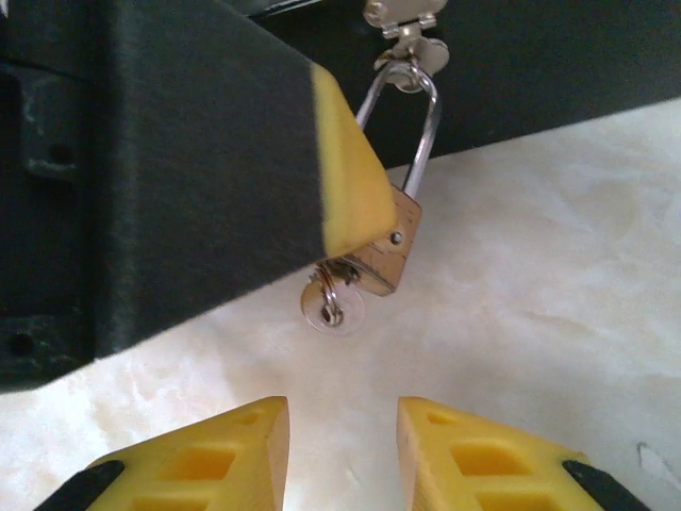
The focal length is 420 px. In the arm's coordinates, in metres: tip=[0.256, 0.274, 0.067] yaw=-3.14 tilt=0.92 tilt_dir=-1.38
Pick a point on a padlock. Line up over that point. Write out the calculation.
Padlock: at (396, 243)
Where the gripper would land: (382, 432)
Gap right in the image ≈ 0.015 m
Gap up in the image ≈ 0.039 m
Image right, in the arm's axes = (cos(yaw), sin(yaw)) = (cos(-3.14), sin(-3.14)) = (-1.000, -0.002)
Image up, in the arm's axes = (-sin(yaw), cos(yaw)) = (0.002, -1.000)
Move = gap right × image right + gap up × image up = 0.015 × (-1.000, -0.002) + 0.039 × (0.002, -1.000) = (-0.015, -0.039) m
New position = tip + move = (0.256, 0.274) + (-0.015, -0.039) = (0.241, 0.235) m
Length of the move = √((-0.015)² + (-0.039)²) = 0.042 m
Lined up before the move (within 0.02 m)? 0.042 ≥ 0.02, so no
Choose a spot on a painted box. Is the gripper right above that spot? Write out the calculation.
Painted box: at (532, 64)
Where the gripper would land: (382, 432)
Gap right in the image ≈ 0.063 m
Gap up in the image ≈ 0.111 m
Image right, in the arm's axes = (cos(yaw), sin(yaw)) = (cos(-3.14), sin(-3.14)) = (-1.000, -0.002)
Image up, in the arm's axes = (-sin(yaw), cos(yaw)) = (0.002, -1.000)
Move = gap right × image right + gap up × image up = 0.063 × (-1.000, -0.002) + 0.111 × (0.002, -1.000) = (-0.063, -0.111) m
New position = tip + move = (0.256, 0.274) + (-0.063, -0.111) = (0.193, 0.163) m
Length of the move = √((-0.063)² + (-0.111)²) = 0.128 m
Lined up (within 0.02 m)? 0.128 ≥ 0.02, so no
